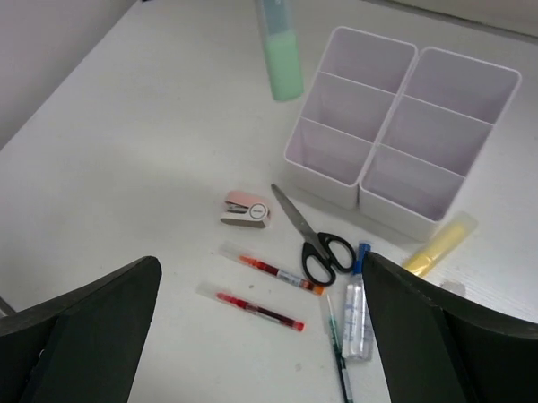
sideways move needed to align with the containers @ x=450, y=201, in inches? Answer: For the containers @ x=450, y=201: 7.4 in right.
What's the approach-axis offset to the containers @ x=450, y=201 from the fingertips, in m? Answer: Approximately 0.162 m.
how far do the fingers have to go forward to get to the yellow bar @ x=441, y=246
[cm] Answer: 15.2 cm in the pointing direction.
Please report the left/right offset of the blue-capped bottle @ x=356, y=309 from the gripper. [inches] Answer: It comes to 3.9 in right.
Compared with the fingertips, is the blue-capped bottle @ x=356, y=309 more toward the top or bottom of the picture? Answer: The blue-capped bottle @ x=356, y=309 is closer to the bottom edge than the fingertips.
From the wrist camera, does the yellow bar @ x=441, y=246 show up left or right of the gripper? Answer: For the yellow bar @ x=441, y=246, it's right.
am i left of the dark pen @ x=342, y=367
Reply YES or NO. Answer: YES
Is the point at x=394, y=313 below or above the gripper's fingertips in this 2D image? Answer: The point at x=394, y=313 appears below the gripper's fingertips in the 2D image.
